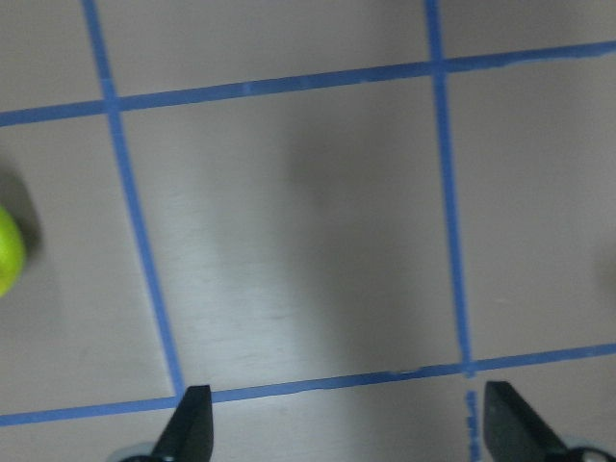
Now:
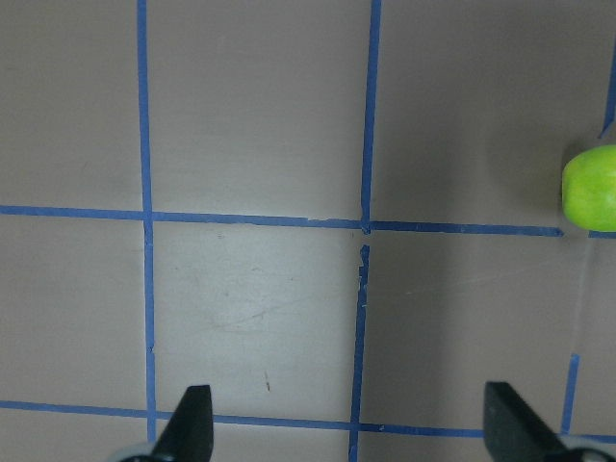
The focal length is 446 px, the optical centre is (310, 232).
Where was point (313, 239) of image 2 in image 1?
[396, 393]
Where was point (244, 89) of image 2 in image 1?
[282, 224]
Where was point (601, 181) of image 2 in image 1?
out of view
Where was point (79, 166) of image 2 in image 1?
[73, 355]
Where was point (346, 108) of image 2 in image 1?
[420, 227]
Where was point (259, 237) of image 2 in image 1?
[326, 402]
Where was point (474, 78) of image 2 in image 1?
[584, 165]
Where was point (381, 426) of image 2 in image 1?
out of view
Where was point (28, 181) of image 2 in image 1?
[7, 383]
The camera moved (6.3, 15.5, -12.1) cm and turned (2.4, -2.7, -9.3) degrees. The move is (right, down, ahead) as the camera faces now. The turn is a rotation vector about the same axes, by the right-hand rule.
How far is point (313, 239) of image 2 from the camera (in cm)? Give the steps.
Match in image 1: (396, 393)
Lens distortion: small
With the camera's turn undone = (396, 393) rotated by (-2.4, 2.7, 9.3) degrees = (390, 430)
Parallax in y = 430 - 239 = 191 px
Pixels from centre = 430 - 232 = 198 px
Depth = (focal length * move down - pixels from centre * move ahead) / parallax = (446 * 15.5 - 198 * (-12.1)) / 191 = (6913 - (-2395.8)) / 191 = 9308.8 / 191 = 48.7 cm
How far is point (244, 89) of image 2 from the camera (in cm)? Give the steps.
Match in image 1: (282, 224)
Lens distortion: small
With the camera's turn undone = (282, 224) rotated by (-2.4, 2.7, 9.3) degrees = (303, 240)
Parallax in y = 240 - 89 = 151 px
Pixels from centre = 240 - 232 = 8 px
Depth = (focal length * move down - pixels from centre * move ahead) / parallax = (446 * 15.5 - 8 * (-12.1)) / 151 = (6913 - (-96.8)) / 151 = 7009.8 / 151 = 46.4 cm
